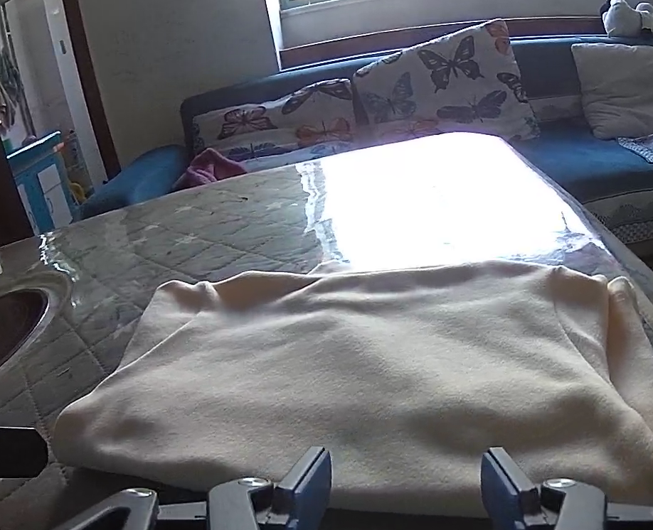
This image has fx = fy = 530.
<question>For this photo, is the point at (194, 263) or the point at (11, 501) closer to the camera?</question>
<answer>The point at (11, 501).</answer>
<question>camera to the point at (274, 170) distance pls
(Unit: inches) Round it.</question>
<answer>27in.</answer>
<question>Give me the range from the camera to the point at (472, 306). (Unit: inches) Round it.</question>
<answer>10in.</answer>
